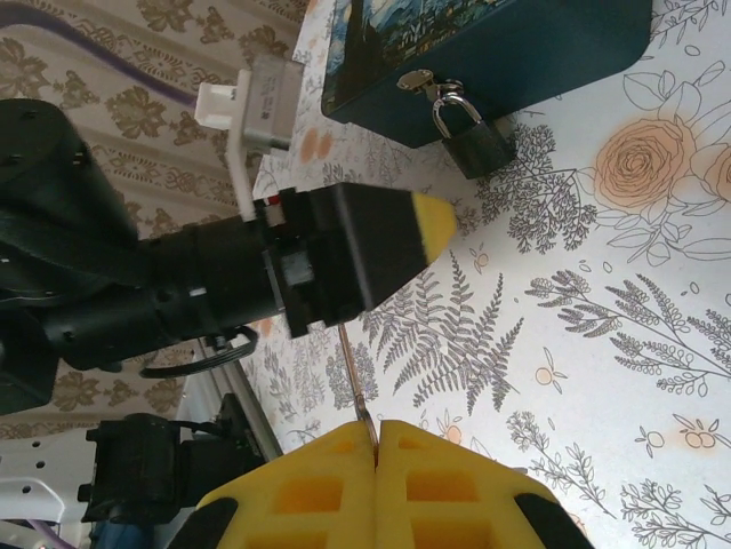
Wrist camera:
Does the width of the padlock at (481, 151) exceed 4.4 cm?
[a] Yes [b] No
b
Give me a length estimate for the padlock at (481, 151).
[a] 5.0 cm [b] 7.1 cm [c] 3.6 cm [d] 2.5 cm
a
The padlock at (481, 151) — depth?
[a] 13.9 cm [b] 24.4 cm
b
